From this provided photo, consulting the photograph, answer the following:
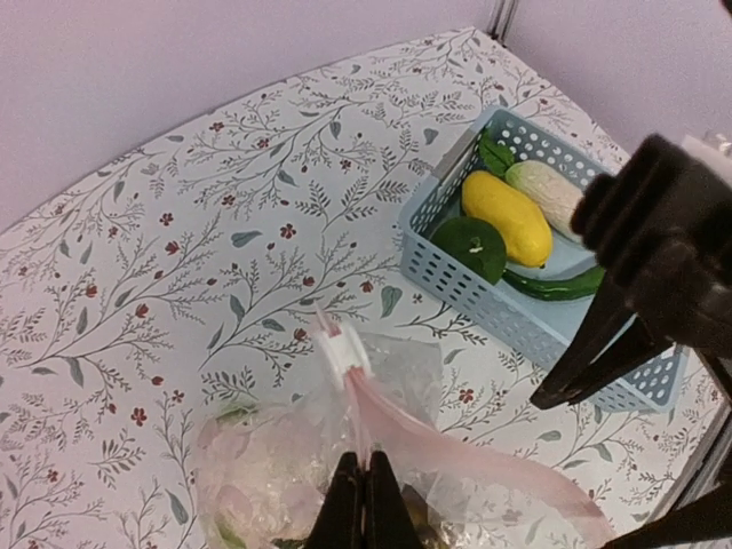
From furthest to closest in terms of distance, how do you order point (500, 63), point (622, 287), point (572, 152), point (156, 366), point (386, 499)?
point (500, 63), point (572, 152), point (156, 366), point (622, 287), point (386, 499)

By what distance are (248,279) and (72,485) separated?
0.921 feet

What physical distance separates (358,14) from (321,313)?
42.4 cm

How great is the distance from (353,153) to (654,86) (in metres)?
0.47

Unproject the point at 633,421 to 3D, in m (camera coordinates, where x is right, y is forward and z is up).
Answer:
(0.281, 0.317, -0.159)

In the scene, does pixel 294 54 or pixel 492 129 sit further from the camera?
pixel 294 54

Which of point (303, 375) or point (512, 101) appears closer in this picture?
point (303, 375)

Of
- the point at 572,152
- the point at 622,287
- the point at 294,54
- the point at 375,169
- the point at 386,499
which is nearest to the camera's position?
the point at 386,499

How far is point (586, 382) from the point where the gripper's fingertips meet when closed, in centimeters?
11.5

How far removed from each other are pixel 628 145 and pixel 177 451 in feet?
2.43

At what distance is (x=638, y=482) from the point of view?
0.29 m

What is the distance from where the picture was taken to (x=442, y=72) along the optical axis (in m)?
0.53

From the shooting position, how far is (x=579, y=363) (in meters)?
0.14

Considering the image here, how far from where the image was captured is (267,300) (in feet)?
1.18

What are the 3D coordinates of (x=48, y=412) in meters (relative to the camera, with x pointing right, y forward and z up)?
(-0.322, 0.291, -0.147)

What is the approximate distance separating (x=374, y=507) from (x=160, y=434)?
1.021ft

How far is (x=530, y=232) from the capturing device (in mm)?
346

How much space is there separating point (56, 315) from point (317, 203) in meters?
0.32

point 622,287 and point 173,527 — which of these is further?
point 173,527

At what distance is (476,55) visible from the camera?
559 mm

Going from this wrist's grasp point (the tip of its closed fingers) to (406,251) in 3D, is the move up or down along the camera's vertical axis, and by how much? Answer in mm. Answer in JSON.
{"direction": "up", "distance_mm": 68}

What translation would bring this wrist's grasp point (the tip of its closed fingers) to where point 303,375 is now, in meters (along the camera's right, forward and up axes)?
(-0.052, 0.239, -0.041)

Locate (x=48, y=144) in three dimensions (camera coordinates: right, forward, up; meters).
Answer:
(-0.380, 0.350, 0.150)

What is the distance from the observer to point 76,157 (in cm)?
39.0

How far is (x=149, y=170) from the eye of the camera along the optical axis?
0.42 metres

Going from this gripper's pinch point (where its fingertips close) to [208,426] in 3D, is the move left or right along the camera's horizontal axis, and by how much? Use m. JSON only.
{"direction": "left", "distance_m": 0.135}

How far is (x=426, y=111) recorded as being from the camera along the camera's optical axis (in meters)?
0.48
